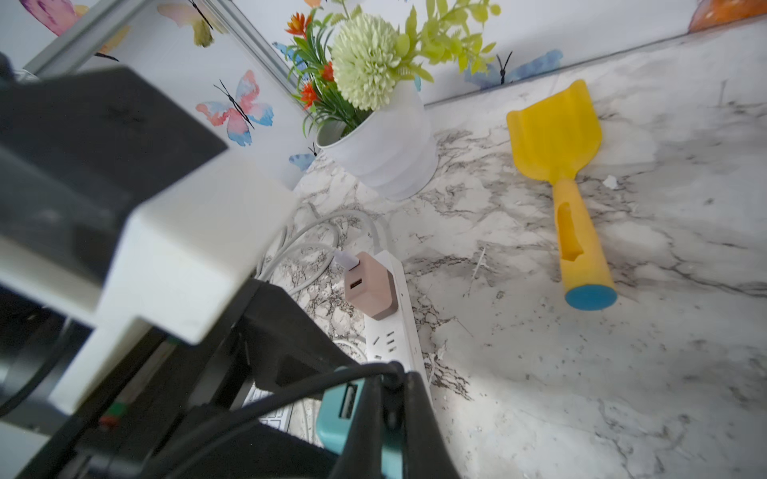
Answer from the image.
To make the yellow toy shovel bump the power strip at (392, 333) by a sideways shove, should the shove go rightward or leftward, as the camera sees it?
Leftward.
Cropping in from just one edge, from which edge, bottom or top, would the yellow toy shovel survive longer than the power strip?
Bottom.
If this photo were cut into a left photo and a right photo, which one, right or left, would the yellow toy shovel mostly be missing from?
Left.
